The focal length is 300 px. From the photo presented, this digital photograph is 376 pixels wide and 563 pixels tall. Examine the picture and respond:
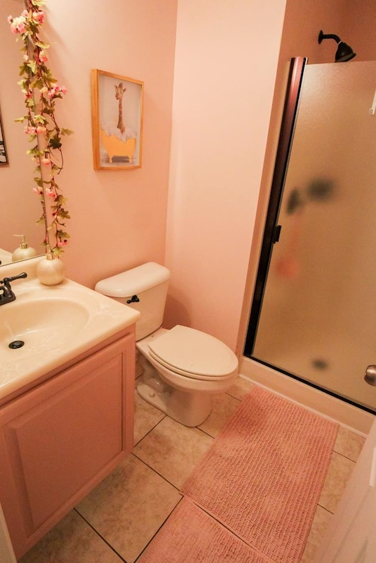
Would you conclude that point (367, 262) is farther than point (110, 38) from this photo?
Yes

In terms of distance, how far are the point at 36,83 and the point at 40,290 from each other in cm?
77

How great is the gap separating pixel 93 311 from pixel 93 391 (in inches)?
11.0

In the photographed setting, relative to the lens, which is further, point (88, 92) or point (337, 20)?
point (337, 20)

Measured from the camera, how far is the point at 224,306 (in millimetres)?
1958

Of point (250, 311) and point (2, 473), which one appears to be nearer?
point (2, 473)

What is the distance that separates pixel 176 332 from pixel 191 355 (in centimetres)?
22

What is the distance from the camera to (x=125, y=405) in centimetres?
122

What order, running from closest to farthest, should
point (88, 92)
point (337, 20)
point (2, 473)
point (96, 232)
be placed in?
1. point (2, 473)
2. point (88, 92)
3. point (96, 232)
4. point (337, 20)

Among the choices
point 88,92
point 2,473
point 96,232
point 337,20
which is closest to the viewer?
point 2,473

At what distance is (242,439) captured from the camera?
65.3 inches

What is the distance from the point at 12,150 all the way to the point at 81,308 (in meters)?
0.65

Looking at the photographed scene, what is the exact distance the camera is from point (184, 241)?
78.5 inches

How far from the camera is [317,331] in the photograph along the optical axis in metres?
1.85

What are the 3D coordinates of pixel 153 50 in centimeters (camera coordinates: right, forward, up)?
(-18, 154, 119)

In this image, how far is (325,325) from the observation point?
1.81m

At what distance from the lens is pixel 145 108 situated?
5.33 ft

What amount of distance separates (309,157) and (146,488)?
179 centimetres

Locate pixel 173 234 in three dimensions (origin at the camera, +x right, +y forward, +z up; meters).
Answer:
(-0.10, 2.04, 0.31)

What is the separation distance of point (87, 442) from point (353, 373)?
1.50 meters

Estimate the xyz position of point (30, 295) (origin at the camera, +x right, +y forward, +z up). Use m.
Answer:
(-0.62, 1.19, -0.05)

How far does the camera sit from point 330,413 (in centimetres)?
184

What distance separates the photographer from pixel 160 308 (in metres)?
1.82
